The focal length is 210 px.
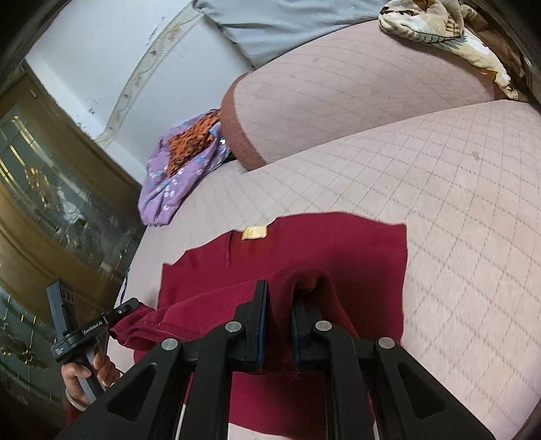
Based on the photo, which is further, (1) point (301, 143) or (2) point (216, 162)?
(2) point (216, 162)

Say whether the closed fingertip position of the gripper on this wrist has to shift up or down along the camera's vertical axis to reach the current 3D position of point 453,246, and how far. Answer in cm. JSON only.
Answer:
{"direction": "up", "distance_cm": 2.1}

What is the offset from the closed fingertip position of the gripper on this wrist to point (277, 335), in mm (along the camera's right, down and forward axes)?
(0, 10, -43)

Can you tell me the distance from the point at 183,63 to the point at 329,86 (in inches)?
24.02

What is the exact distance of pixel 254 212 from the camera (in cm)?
38.6

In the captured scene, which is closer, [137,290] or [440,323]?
[440,323]

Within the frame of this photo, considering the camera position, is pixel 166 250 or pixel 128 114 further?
pixel 128 114

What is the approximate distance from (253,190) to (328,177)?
176 mm

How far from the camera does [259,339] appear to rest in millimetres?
73

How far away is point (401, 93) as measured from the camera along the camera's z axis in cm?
28.4

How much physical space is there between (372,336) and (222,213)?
1.281ft

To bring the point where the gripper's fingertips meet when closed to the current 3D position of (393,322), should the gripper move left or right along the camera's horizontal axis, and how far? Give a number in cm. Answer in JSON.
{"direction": "right", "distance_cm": 10.2}

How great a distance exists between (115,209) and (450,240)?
4.405ft

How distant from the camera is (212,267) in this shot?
342 millimetres

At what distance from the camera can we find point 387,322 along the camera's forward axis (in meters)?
0.148

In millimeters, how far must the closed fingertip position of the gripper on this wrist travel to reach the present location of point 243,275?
173

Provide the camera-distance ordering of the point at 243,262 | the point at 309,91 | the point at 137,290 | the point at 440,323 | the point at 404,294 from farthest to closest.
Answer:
the point at 137,290 → the point at 309,91 → the point at 243,262 → the point at 404,294 → the point at 440,323

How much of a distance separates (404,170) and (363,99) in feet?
0.647

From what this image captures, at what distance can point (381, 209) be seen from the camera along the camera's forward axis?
235mm

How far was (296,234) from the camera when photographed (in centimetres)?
27.8

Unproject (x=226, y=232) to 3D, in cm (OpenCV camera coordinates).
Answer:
(-9.5, 0.1, 40.3)

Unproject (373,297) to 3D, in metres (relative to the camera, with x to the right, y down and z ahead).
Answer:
(0.089, 0.059, 0.167)

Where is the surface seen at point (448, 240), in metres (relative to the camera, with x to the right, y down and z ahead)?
(0.183, 0.009, 0.163)

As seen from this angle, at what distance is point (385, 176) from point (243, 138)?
0.359 metres

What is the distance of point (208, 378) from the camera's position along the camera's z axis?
0.163 ft

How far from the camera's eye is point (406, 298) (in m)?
0.164

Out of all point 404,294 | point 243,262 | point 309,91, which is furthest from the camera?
point 309,91
